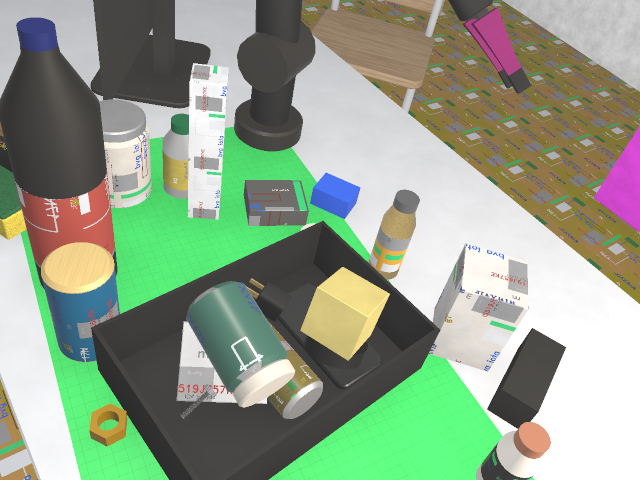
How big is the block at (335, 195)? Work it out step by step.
Physical size ≈ 6.2 cm
Edge pixels: (314, 186), (354, 204)
Size in the image = √((354 - 314)² + (204 - 186)²) = 44 px
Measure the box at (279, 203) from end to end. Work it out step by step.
Physical size ≈ 8.5 cm
Edge pixels: (245, 203), (306, 203)
Size in the image = 306 - 245 = 61 px
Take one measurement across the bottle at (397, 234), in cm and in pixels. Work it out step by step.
Physical size ≈ 4.0 cm
Edge pixels: (380, 228), (410, 239)
Size in the image = √((410 - 380)² + (239 - 228)²) = 32 px
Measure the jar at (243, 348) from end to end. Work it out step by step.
Physical size ≈ 11.4 cm
Edge pixels: (208, 289), (270, 394)
Size in the image = √((270 - 208)² + (394 - 289)²) = 122 px
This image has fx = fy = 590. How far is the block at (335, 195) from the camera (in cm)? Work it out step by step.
Depth = focal length · physical size / size in the image = 590 · 6.2 / 44 = 83.1 cm
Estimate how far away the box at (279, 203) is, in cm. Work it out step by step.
Depth = focal length · physical size / size in the image = 590 · 8.5 / 61 = 82.2 cm
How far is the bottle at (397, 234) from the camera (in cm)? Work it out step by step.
Depth = focal length · physical size / size in the image = 590 · 4.0 / 32 = 73.8 cm
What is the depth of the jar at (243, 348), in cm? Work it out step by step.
Depth = focal length · physical size / size in the image = 590 · 11.4 / 122 = 55.1 cm
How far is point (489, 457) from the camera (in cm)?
58.7
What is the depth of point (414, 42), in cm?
222.1
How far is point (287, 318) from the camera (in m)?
0.702
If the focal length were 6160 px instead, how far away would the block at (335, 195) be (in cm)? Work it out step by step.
Depth = focal length · physical size / size in the image = 6160 · 6.2 / 44 = 868.0 cm
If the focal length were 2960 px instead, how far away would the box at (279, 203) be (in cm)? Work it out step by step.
Depth = focal length · physical size / size in the image = 2960 · 8.5 / 61 = 412.5 cm
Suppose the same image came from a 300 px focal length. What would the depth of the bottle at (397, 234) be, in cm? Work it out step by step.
Depth = focal length · physical size / size in the image = 300 · 4.0 / 32 = 37.5 cm
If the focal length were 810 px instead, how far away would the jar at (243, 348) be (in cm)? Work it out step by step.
Depth = focal length · physical size / size in the image = 810 · 11.4 / 122 = 75.7 cm
